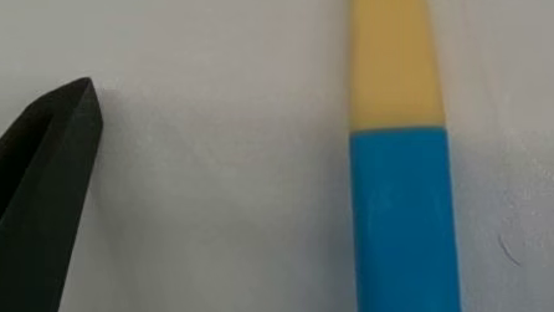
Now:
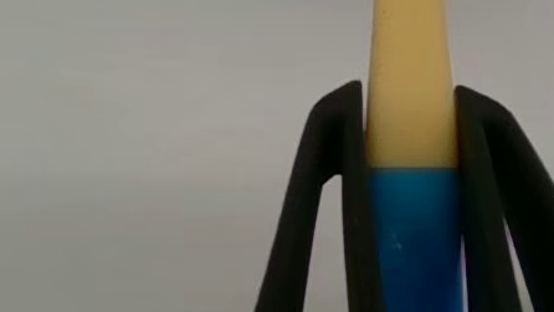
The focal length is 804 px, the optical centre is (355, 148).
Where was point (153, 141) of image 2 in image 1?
out of view
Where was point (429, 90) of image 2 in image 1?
moved
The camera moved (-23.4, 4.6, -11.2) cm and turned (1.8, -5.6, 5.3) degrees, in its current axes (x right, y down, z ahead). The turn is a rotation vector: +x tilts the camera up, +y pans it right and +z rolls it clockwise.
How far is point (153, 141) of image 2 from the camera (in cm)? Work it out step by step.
Same point in image 1: out of view, so can't triangulate
Depth ≈ 25.3 cm
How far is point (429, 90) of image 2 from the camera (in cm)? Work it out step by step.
Same point in image 1: it moved, so can't triangulate
Depth ≈ 11.7 cm
